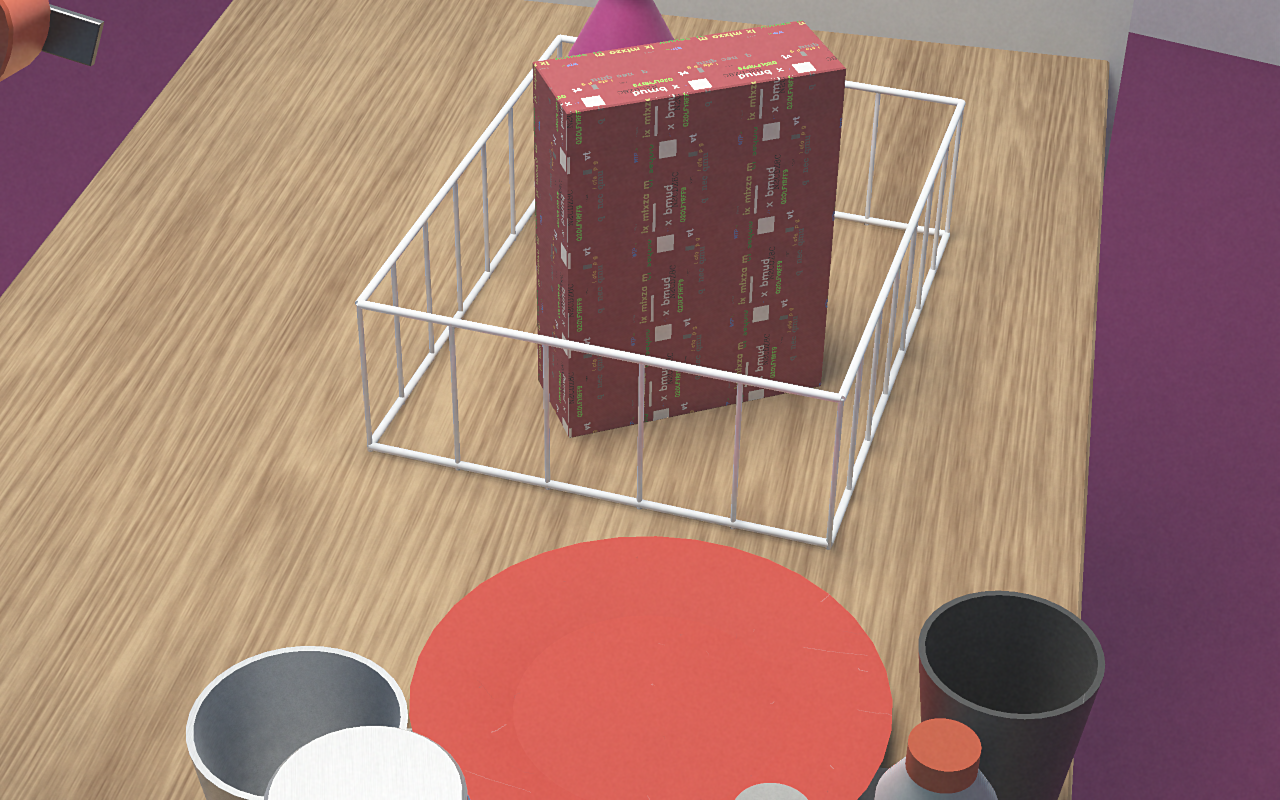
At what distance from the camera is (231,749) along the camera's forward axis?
93.5 centimetres

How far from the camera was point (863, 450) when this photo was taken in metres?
1.209

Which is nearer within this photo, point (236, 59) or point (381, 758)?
point (381, 758)

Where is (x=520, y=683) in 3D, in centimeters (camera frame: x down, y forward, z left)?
(13.9, 105.8, 5.9)

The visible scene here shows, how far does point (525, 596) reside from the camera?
1.097 metres

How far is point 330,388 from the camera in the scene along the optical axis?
1.258 metres

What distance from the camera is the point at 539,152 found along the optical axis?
3.817 ft

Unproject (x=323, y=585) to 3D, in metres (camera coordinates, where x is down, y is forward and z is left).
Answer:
(0.096, 1.121, 0.165)

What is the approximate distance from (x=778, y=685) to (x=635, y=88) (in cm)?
31.6

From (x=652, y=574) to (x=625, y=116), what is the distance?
0.776ft

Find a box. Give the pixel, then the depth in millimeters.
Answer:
[685, 218], 1161 millimeters

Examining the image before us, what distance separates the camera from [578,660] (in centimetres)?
107.2

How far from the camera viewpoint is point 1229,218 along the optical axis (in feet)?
10.111

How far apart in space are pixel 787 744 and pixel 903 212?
501mm

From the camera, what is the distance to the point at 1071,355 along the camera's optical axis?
129.5cm

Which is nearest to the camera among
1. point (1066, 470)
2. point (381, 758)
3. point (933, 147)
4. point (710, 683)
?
point (381, 758)

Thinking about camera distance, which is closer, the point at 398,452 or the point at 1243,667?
the point at 398,452

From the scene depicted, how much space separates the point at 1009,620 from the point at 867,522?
0.202 metres
